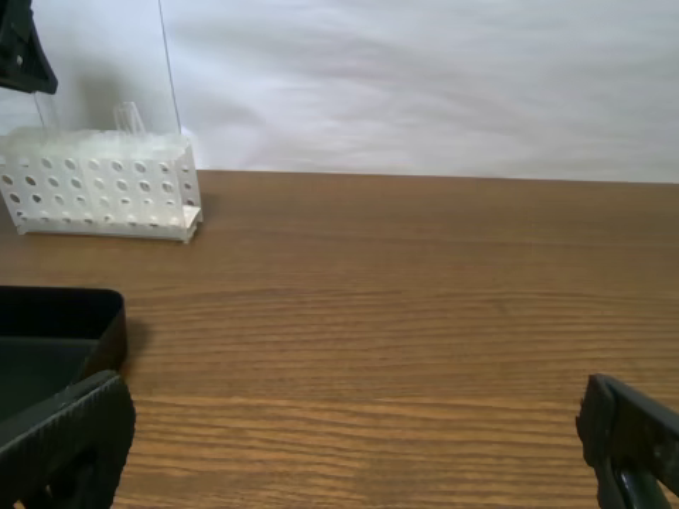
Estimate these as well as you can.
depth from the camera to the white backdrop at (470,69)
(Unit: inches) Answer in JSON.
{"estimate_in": 21.8}
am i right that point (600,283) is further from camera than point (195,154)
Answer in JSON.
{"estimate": false}
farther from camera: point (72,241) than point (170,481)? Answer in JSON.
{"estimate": true}
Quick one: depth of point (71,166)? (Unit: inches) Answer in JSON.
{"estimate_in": 17.4}
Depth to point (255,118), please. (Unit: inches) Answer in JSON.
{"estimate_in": 23.4}
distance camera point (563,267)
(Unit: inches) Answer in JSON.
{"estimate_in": 17.6}
